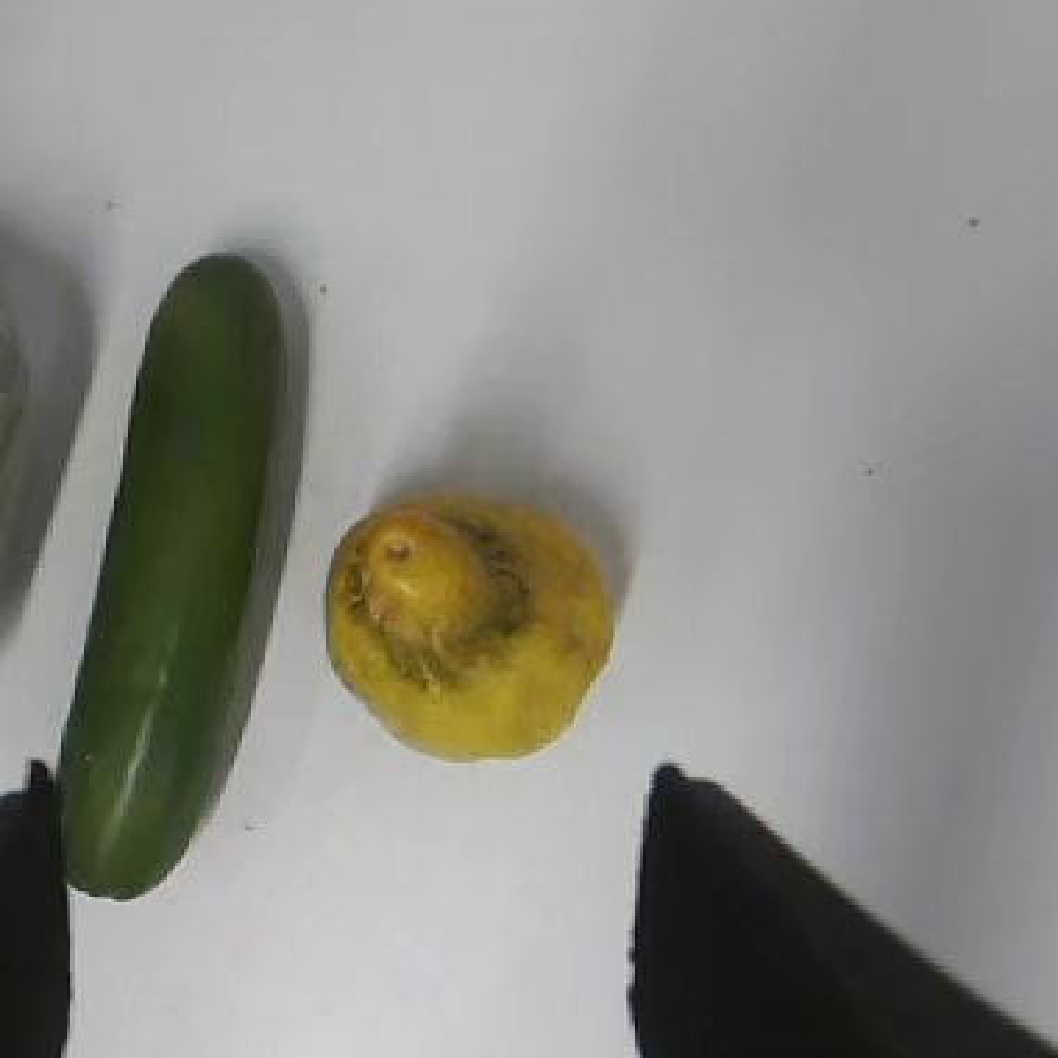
(1) width of the cucumber? No need to be exact.
Solution: 4 centimeters.
(2) How much does the cucumber measure along its longest side?
a) 18 centimeters
b) 9 centimeters
c) 2 centimeters
d) 4 centimeters
Solution: a) 18 centimeters
(3) Camera-to-cucumber range?
a) 19 centimeters
b) 36 centimeters
c) 125 centimeters
d) 67 centimeters
Solution: b) 36 centimeters
(4) Find the depth of the yellow pear.
a) 31 centimeters
b) 4 centimeters
c) 15 centimeters
d) 7 centimeters
Solution: a) 31 centimeters
(5) the yellow pear, width
a) 7 centimeters
b) 13 centimeters
Solution: a) 7 centimeters
